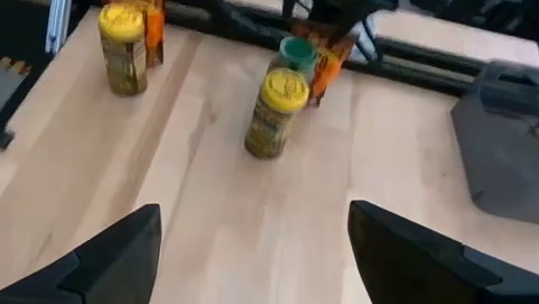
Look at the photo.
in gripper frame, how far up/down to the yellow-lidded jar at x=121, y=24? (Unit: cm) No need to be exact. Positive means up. 5
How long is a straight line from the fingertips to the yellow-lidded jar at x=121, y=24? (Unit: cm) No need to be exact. 35
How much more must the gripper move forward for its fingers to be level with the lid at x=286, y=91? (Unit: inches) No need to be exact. 11
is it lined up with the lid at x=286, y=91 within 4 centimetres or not no
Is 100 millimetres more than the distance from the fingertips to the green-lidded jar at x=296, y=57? no
